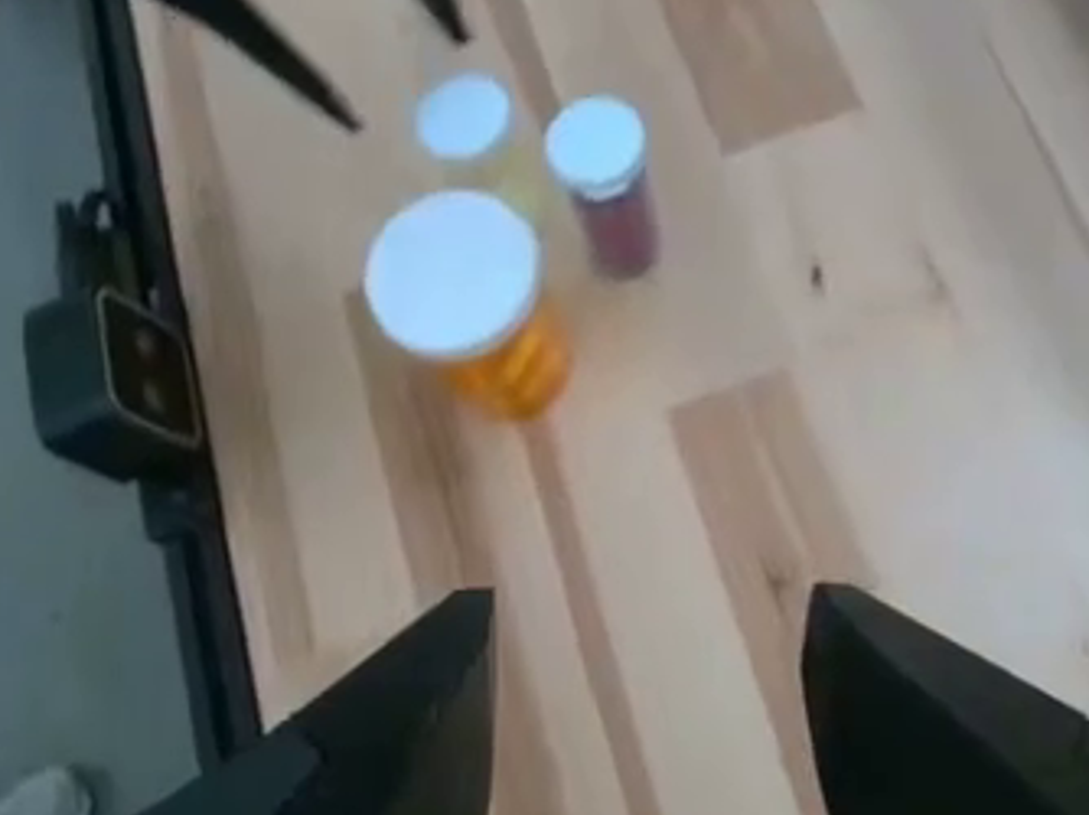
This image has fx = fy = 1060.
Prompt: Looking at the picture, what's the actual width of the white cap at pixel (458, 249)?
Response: roughly 4.5 centimeters

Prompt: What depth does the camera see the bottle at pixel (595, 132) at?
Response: roughly 27.6 centimeters

